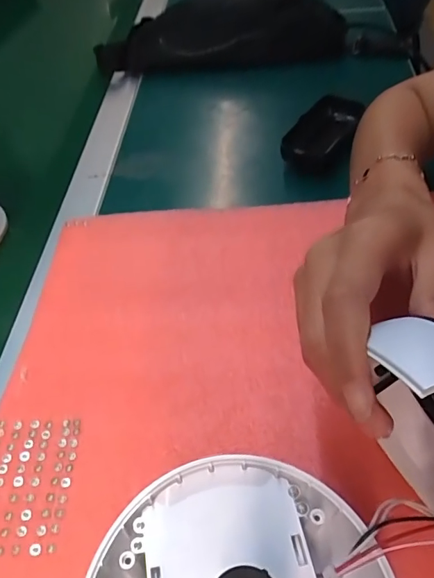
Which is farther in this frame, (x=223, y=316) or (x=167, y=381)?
(x=223, y=316)

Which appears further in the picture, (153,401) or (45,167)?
(45,167)

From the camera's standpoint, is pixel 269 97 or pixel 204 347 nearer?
pixel 204 347

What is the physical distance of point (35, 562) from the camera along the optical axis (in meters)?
0.246

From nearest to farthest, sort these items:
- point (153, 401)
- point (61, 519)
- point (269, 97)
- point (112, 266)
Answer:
point (61, 519) < point (153, 401) < point (112, 266) < point (269, 97)

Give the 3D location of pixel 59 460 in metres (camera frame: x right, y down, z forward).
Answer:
(-0.098, 0.107, 0.281)

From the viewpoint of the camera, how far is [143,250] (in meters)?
0.383

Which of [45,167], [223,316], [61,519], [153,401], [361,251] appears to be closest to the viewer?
[361,251]

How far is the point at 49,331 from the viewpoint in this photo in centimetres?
33.7

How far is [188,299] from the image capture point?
345 millimetres

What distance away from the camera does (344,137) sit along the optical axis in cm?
45.3

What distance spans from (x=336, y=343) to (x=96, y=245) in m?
0.277

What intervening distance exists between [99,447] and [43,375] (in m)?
0.069

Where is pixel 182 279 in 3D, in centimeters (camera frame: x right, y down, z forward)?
(-2.7, -0.7, 35.7)

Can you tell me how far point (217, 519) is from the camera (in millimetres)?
193

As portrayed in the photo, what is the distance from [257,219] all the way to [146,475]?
0.224 m

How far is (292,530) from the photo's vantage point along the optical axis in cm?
18.9

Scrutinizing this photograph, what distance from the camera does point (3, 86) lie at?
3.747ft

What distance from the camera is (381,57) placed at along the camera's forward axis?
0.572 metres

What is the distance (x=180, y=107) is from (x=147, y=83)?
57 mm

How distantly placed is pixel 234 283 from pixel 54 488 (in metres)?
0.186

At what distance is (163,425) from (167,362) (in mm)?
44

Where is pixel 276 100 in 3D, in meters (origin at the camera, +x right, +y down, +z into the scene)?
(0.071, -0.223, 0.539)
